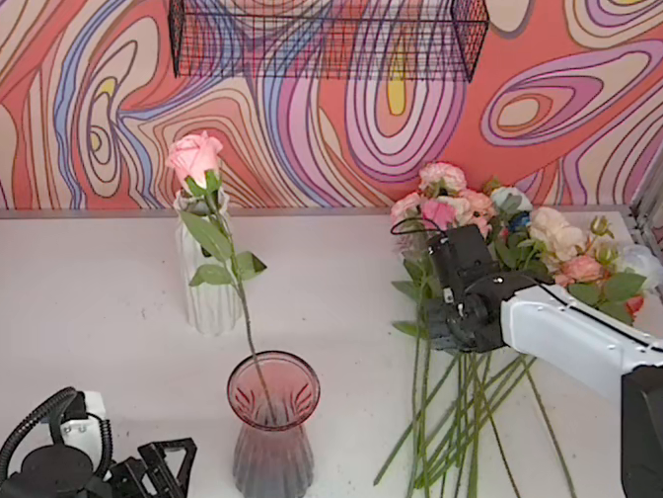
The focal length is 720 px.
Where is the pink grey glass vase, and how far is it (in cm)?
(272, 395), 82.0 cm
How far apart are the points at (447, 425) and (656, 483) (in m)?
0.448
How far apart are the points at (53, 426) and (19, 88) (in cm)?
63.4
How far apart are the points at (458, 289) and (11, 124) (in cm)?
74.4
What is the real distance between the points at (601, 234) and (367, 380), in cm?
46.3
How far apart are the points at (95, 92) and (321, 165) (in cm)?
38.4
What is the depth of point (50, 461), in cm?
58.3
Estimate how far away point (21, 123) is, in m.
1.140
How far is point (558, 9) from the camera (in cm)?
102.5
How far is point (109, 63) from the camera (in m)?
1.066
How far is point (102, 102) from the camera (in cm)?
112.0
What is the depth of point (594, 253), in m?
1.098
